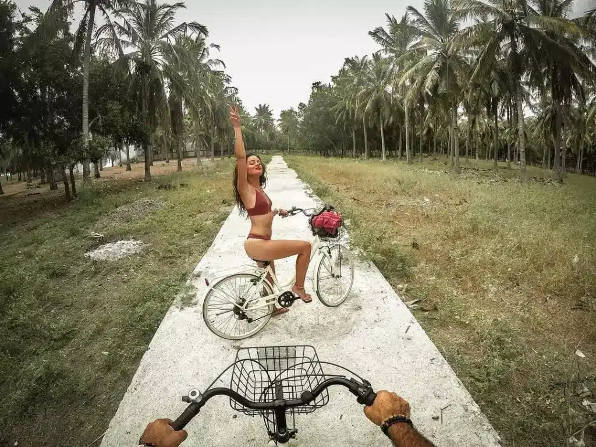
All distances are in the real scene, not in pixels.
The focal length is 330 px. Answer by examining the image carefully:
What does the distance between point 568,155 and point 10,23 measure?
60216 millimetres

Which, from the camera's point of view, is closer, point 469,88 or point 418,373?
point 418,373

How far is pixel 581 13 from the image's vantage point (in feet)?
57.3

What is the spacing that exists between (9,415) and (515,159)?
4871 centimetres

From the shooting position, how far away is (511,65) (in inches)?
660

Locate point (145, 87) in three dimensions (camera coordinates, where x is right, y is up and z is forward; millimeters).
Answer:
(-8490, 7613, 18438)

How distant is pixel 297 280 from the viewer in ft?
11.9

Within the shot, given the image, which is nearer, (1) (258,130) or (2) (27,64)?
(2) (27,64)

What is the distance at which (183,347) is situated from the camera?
3.53 metres

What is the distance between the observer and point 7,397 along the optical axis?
2.97 metres

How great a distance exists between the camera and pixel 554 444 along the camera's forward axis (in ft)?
7.82

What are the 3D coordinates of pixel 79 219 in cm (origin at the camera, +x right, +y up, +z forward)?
(-669, 13, 1012)

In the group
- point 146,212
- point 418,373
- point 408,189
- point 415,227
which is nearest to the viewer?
point 418,373

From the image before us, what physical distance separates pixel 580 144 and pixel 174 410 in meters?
46.3

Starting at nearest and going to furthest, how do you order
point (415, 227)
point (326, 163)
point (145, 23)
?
point (415, 227)
point (145, 23)
point (326, 163)

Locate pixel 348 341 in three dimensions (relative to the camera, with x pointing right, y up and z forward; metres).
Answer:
(0.55, -1.26, 3.54)

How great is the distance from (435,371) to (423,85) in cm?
2437

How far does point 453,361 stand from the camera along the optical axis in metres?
3.27

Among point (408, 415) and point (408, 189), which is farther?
point (408, 189)

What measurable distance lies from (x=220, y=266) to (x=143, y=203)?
7650mm

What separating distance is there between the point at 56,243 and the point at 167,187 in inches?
315

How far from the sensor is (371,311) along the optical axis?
4.12 meters

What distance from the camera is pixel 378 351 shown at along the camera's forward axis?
133 inches
